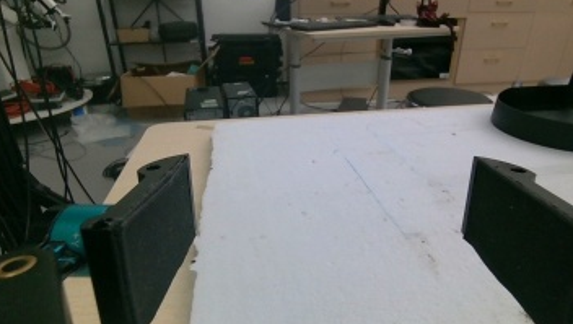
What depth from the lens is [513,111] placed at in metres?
0.396

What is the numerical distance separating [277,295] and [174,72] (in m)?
2.639

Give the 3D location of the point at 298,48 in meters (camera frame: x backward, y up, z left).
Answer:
(-1.665, 0.539, -0.058)

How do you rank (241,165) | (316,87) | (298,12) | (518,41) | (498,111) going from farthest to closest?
(518,41), (298,12), (316,87), (498,111), (241,165)

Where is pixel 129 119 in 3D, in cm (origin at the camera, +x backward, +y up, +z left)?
(-242.2, 28.9, 106.9)

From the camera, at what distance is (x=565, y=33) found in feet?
8.740

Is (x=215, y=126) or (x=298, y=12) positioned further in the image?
(x=298, y=12)

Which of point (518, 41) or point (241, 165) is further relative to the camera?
point (518, 41)

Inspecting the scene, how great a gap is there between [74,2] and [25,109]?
1.040 m

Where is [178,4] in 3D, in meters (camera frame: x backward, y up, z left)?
(-2.769, 1.240, 0.849)

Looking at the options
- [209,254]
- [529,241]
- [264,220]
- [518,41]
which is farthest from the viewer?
[518,41]

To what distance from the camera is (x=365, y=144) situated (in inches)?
15.61

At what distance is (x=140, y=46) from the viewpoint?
2.810m

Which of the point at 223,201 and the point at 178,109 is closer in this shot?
the point at 223,201

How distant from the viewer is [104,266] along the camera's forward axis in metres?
0.067

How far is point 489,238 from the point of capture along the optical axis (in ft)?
0.299

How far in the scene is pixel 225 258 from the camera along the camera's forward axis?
0.745 ft

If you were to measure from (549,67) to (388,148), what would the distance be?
3.190m

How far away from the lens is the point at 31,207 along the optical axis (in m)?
1.025

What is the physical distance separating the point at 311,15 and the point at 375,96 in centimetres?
66.6

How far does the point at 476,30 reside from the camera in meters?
2.595

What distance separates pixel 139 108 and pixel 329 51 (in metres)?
1.327

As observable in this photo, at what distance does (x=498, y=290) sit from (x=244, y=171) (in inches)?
8.79
